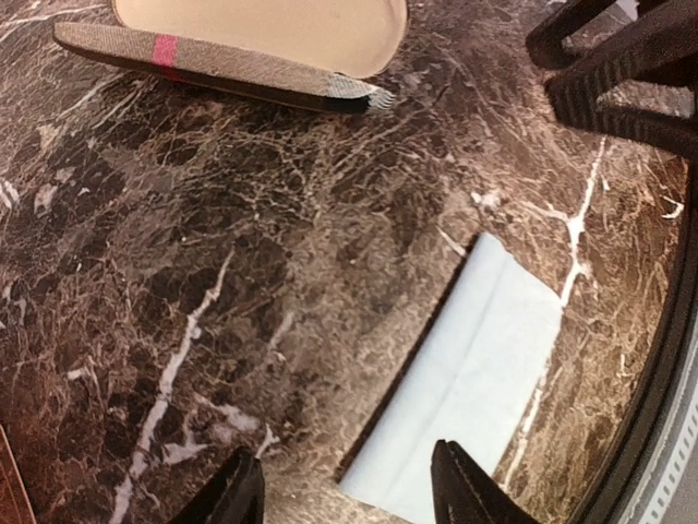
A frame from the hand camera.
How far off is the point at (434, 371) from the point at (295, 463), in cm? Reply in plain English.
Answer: The real-world distance between the point at (295, 463) and the point at (434, 371) is approximately 7.2 cm.
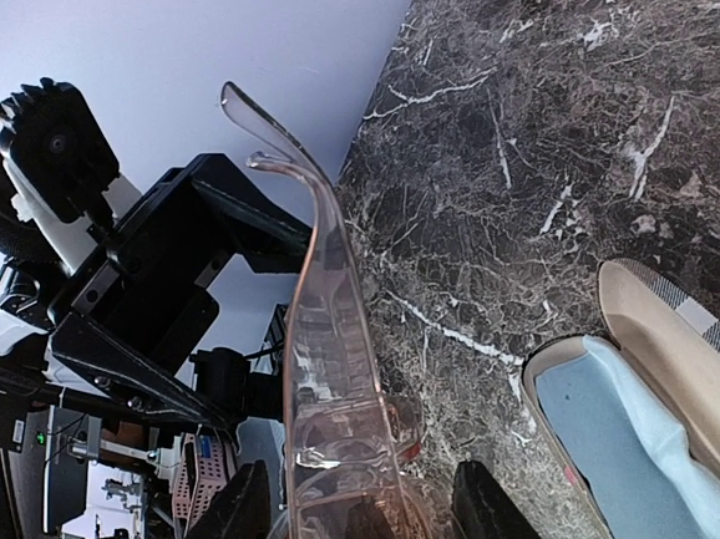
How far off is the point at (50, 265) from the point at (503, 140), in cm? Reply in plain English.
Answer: The real-world distance between the point at (503, 140) and the point at (50, 265) is approximately 35.5 cm.
